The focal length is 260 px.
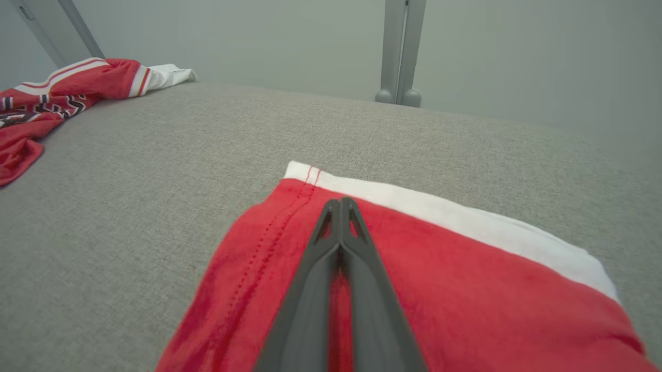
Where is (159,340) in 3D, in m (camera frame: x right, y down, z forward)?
(-0.084, 0.077, 0.123)

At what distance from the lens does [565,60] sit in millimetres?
433

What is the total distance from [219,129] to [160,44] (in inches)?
28.03

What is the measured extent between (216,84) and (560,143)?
42.0 cm

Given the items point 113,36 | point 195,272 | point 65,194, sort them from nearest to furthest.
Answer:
point 195,272 < point 65,194 < point 113,36

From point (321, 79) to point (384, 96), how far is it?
0.160 metres

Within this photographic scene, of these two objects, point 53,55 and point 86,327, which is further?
point 53,55

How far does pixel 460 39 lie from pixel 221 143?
0.487 meters

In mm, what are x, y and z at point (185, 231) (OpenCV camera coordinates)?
(-95, 30, 167)

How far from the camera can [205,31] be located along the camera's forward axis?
65.1 cm

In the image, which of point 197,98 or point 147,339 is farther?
point 197,98

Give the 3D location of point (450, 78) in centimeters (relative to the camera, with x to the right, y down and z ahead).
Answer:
(25.5, -22.8, 52.9)

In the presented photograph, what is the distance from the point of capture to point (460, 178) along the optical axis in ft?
0.622

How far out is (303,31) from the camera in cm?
56.4

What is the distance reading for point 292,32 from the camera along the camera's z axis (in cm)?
57.2

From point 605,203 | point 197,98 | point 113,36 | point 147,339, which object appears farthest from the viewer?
point 113,36

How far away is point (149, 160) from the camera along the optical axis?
0.741 feet

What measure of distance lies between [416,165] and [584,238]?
0.113m

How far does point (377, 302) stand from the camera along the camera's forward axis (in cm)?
6.1

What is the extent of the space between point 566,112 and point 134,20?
1103 millimetres

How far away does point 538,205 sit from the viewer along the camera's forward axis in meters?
0.168

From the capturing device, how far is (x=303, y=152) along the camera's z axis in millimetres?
219
